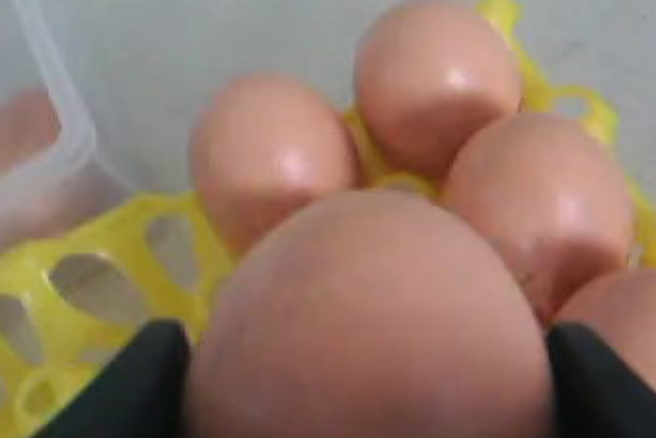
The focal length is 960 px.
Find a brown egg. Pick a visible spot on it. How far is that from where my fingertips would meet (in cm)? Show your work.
Where the fingertips would meet: at (368, 390), depth ≈ 12.0 cm
Brown egg: at (368, 403), depth ≈ 8.6 cm
Forward = object depth − fingertip depth = 8.6 − 12.0 = -3.4 cm
Right of the fingertips ≈ 0.0 cm
Down from the fingertips ≈ -0.8 cm
Straight-line distance = √(forward² + right² + down²) = √((-3.4)² + 0.0² + (-0.8)²) = 3.5 cm
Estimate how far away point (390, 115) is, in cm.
23.4
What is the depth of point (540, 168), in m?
0.195
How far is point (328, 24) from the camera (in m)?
0.336
